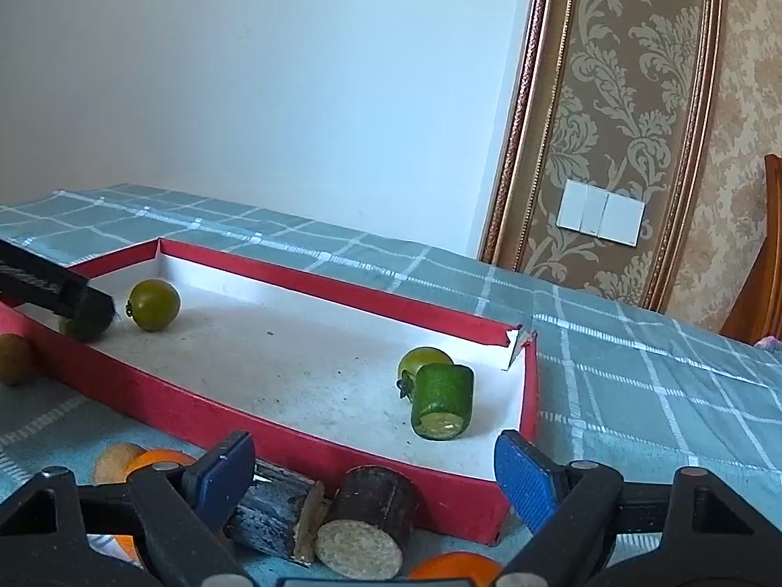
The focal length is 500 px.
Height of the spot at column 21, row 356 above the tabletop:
1.8cm
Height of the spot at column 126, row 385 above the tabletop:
2.1cm
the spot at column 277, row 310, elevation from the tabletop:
0.0cm
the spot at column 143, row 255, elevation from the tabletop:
2.4cm
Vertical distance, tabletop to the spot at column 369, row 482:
3.1cm
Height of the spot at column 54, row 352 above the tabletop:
2.1cm
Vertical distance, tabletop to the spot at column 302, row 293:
1.9cm
